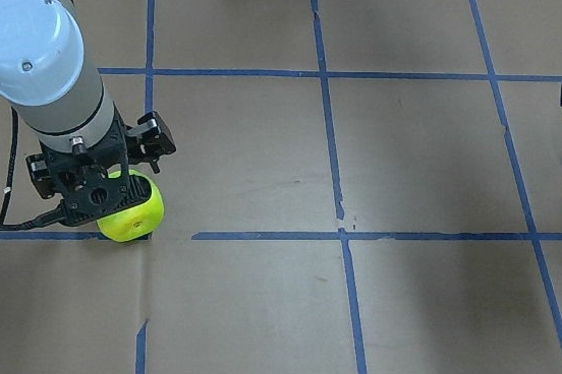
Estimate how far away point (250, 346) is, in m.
0.80
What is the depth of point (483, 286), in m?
0.84
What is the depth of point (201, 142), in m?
0.92
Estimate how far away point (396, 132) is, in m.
0.94
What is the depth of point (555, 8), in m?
1.06
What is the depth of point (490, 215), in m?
0.89
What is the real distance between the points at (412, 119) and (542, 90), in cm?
19.7
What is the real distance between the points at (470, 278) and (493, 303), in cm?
3.6
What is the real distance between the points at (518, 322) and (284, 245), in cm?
28.4
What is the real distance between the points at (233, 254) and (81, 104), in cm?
34.7
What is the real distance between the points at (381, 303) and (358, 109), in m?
0.26
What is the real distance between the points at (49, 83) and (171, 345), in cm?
39.3
